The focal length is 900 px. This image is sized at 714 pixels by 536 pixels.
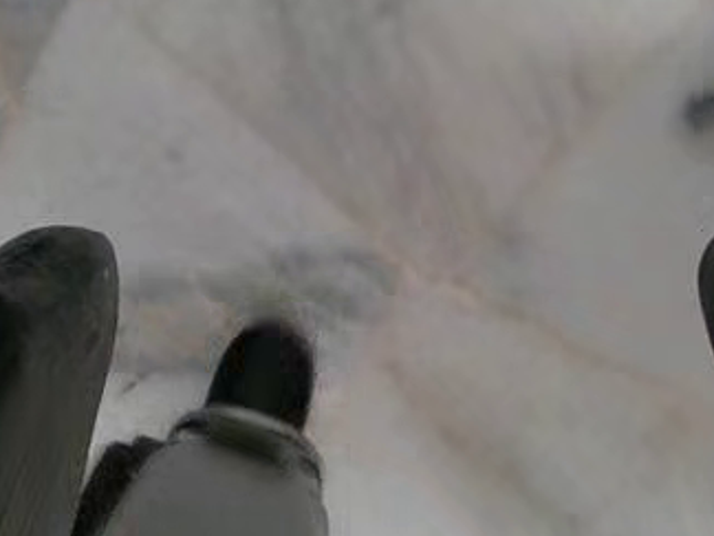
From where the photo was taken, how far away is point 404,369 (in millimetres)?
679

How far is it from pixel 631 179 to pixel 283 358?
0.966 feet

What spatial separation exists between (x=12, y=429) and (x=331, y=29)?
0.641 m

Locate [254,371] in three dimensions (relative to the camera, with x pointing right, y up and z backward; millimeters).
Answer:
(-75, -73, -644)

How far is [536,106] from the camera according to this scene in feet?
2.260

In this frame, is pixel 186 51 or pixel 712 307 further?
pixel 186 51

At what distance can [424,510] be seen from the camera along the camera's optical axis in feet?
2.237

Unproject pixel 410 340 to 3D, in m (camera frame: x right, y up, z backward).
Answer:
(0.038, -0.053, -0.679)

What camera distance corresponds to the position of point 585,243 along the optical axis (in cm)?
69.1

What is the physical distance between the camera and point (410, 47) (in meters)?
0.681

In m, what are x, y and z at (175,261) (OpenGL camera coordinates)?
(-0.138, 0.005, -0.668)

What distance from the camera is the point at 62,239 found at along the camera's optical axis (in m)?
0.093

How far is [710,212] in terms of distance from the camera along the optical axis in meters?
0.700

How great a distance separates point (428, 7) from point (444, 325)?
24.2 cm

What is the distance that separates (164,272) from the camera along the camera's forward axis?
2.192ft

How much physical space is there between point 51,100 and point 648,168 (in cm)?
45.9

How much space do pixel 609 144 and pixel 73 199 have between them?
40.9cm

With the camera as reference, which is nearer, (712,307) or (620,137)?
(712,307)

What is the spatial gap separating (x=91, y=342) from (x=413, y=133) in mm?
604

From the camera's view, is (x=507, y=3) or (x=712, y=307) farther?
(x=507, y=3)

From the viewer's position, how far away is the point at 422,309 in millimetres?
680
